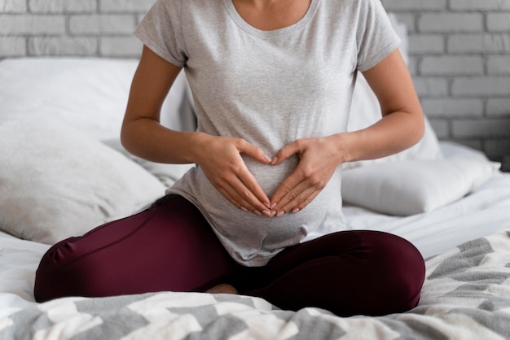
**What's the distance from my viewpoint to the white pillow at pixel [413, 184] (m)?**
approximately 2.81 metres

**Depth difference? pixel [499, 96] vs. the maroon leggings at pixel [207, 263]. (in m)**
approximately 1.77 metres

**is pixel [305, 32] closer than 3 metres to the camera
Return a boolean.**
true

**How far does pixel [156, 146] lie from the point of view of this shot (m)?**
approximately 2.26 metres

